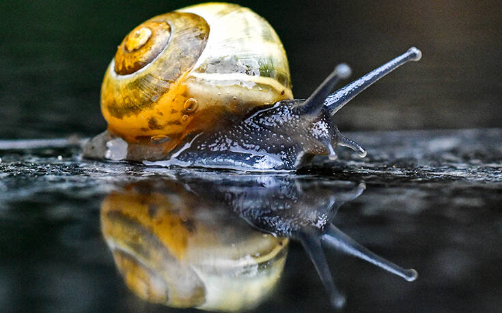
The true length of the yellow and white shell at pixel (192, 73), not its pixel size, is 1.9cm.
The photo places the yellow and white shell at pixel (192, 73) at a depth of 8.2cm.
